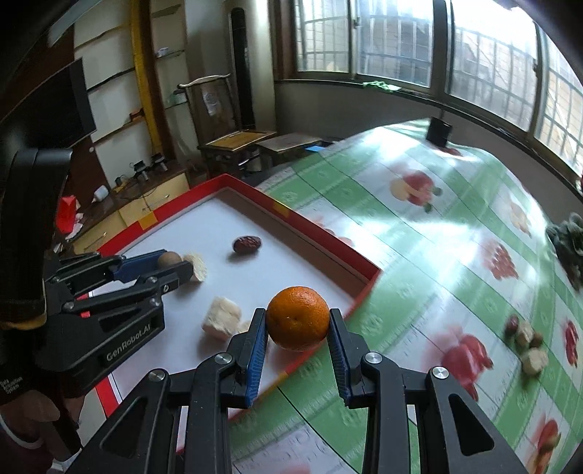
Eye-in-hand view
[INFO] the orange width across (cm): 3.2
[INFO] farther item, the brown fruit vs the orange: brown fruit
